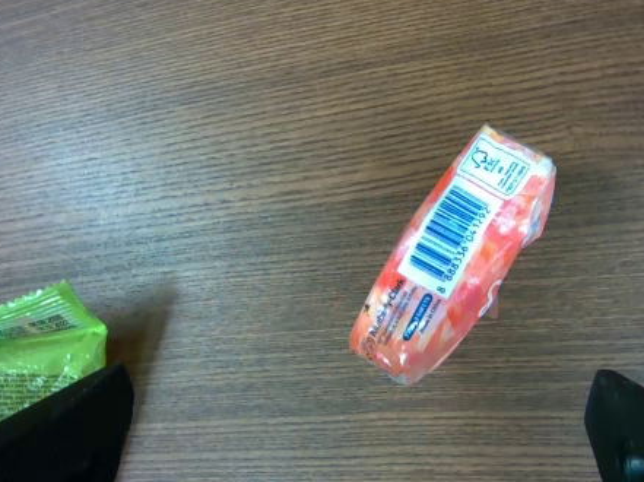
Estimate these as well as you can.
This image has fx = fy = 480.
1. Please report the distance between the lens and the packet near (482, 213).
Approximately 126mm.
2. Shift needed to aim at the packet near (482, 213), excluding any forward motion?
Right by 33mm; up by 20mm.
